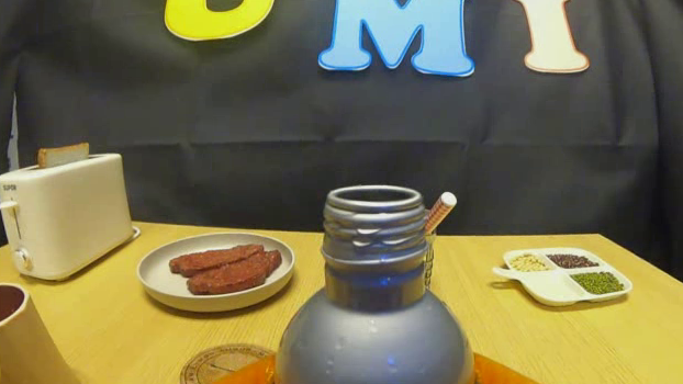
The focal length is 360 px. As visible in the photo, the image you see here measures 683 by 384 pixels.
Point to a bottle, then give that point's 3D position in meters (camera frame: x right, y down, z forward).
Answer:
(372, 372), at (0.007, 0.053, 0.082)

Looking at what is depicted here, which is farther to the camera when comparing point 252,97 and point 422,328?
point 252,97

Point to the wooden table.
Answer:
[656, 351]

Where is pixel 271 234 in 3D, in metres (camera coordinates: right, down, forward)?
(-0.118, 0.080, 0.591)

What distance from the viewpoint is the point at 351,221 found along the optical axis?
87 mm

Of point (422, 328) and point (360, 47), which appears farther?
point (360, 47)

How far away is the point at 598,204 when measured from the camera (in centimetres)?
61.1

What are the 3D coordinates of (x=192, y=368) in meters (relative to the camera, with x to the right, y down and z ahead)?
(-0.122, 0.156, 0.235)

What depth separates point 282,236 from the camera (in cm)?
57.5

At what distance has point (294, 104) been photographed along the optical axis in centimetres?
69.0

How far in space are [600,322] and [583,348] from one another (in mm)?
59

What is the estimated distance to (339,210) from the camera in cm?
9.0

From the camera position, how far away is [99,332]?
10.84 inches

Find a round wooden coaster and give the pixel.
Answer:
[220, 364]

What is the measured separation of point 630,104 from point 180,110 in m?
0.98

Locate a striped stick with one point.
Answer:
(440, 212)

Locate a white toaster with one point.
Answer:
(66, 214)

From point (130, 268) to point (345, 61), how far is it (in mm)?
566

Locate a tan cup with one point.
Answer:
(9, 351)

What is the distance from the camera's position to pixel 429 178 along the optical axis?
27.01 inches

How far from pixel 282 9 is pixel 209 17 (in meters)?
0.17

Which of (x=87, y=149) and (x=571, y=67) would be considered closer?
(x=87, y=149)

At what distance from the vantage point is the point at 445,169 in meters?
0.68
